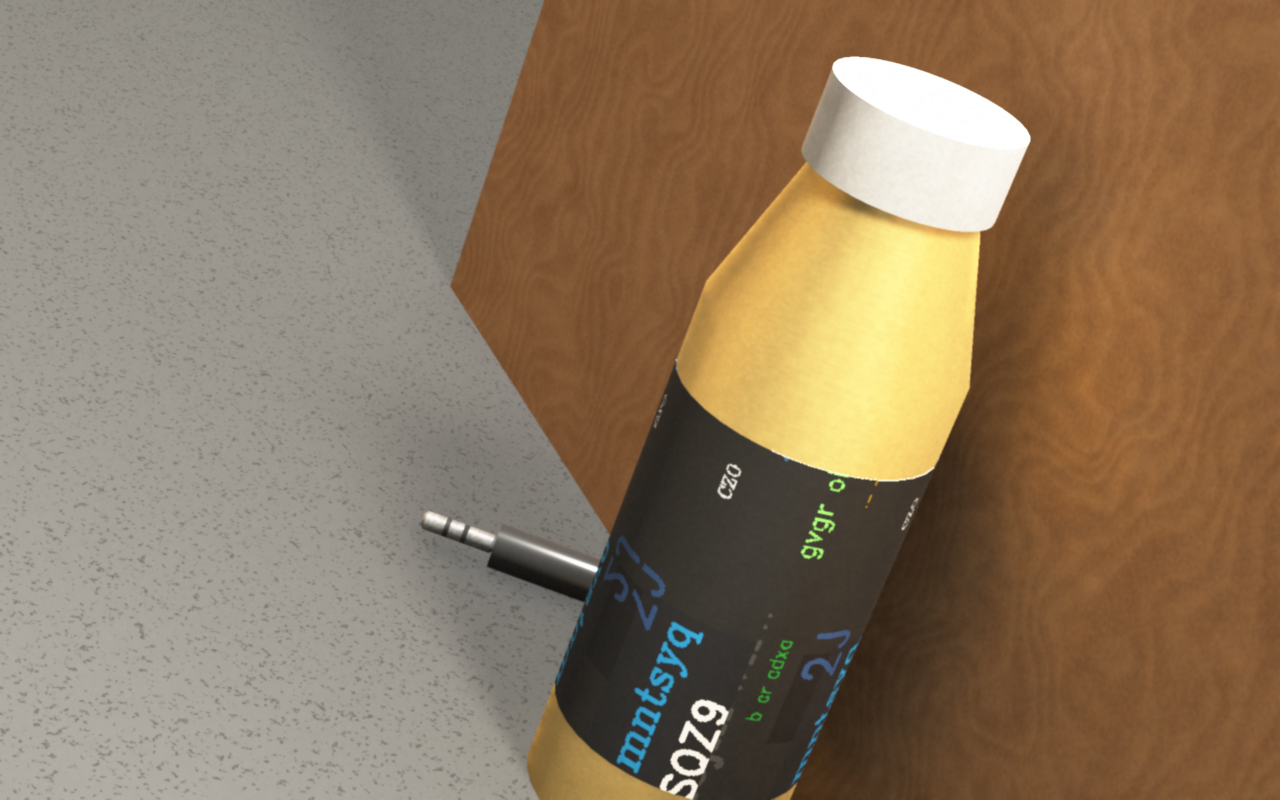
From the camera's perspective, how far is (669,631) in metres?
0.36

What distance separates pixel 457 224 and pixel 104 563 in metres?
0.20

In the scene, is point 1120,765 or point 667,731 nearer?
point 1120,765

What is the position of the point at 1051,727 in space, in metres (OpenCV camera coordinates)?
(0.059, 0.047, 0.343)

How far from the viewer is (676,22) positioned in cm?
46.8

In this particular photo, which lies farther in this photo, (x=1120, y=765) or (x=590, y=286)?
(x=590, y=286)

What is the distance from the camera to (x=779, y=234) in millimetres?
344

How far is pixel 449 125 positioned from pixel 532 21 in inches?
4.85

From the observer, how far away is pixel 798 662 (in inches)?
14.17

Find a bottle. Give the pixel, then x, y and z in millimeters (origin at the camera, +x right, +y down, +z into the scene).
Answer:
[785,455], at (21, 8, 344)

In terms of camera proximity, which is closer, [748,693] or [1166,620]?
[1166,620]

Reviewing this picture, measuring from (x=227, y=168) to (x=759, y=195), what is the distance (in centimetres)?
18.3

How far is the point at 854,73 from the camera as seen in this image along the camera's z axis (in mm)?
343

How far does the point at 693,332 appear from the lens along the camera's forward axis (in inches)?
13.96

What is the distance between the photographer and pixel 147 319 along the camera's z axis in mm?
486

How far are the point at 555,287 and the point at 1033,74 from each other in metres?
0.16

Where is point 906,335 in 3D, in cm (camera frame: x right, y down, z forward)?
(3.8, -0.9, 33.9)

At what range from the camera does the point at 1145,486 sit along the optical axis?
0.33 metres
